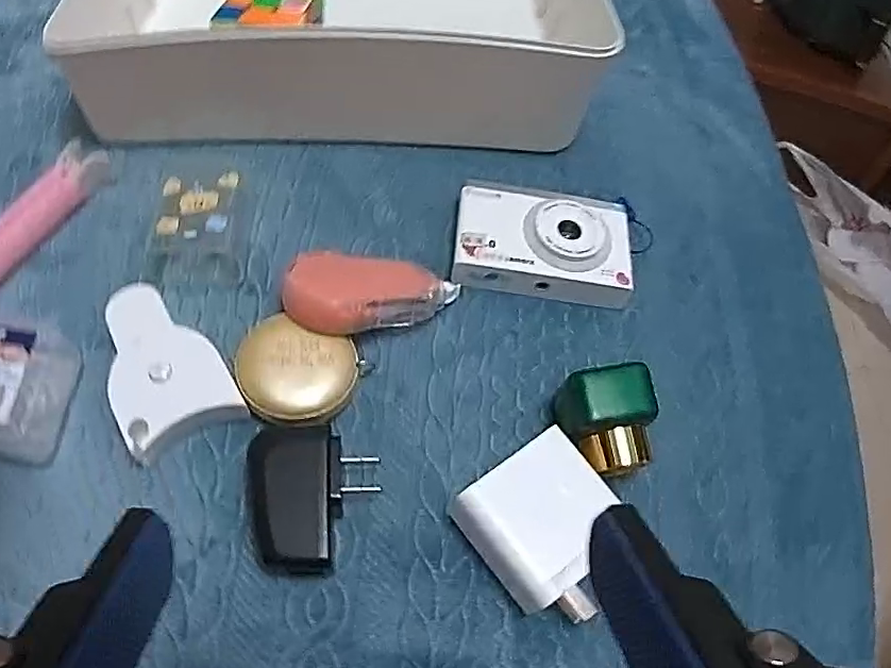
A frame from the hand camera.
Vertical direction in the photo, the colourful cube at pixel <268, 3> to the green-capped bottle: down.
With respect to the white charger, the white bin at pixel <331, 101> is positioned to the left in the frame.
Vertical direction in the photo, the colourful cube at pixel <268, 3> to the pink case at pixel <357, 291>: down.
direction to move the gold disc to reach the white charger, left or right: right
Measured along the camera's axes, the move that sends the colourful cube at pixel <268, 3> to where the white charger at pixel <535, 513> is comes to 13 cm right, 27 cm down and 11 cm back.
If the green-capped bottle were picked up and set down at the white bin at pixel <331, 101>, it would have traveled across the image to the left.
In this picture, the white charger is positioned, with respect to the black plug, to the right.
